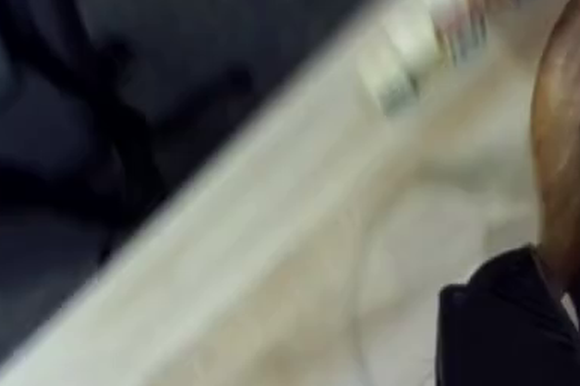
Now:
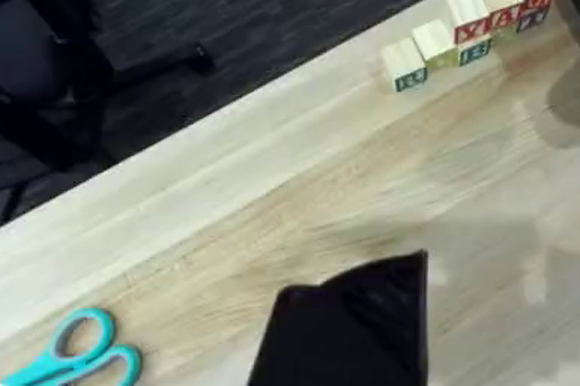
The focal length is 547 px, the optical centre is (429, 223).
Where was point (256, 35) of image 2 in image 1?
[284, 40]
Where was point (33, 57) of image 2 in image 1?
[69, 130]
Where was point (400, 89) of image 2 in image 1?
[386, 108]
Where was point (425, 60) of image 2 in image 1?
[409, 64]
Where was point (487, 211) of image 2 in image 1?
[520, 234]
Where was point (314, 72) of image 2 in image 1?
[293, 112]
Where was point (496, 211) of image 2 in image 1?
[531, 232]
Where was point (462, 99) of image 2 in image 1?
[465, 104]
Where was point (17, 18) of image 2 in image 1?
[46, 95]
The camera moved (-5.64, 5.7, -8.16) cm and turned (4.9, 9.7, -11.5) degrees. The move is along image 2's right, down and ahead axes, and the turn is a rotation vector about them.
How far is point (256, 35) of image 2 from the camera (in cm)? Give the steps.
Same point in image 1: (284, 40)
Lens distortion: small
Without the rotation = (284, 40) rotated by (-4.9, -9.7, 11.5) degrees = (222, 47)
Shift in x = 222 - 256 = -34 px
Pixels from centre = 222 - 429 = -207 px
Depth = (focal length * move right - pixels from centre * move ahead) / shift = (547 * (-5.64) - (-207) * (-8.16)) / (-34) = (-3085.08 - 1689.12) / (-34) = -4774.2 / (-34) = 140.4 cm
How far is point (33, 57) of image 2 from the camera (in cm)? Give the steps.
Same point in image 1: (69, 130)
Lens distortion: small
Without the rotation = (69, 130) rotated by (-4.9, -9.7, 11.5) degrees = (-47, 80)
Shift in x = -47 - 33 = -80 px
Pixels from centre = -47 - 429 = -476 px
Depth = (focal length * move right - pixels from centre * move ahead) / shift = (547 * (-5.64) - (-476) * (-8.16)) / (-80) = (-3085.08 - 3884.16) / (-80) = -6969.24 / (-80) = 87.1 cm
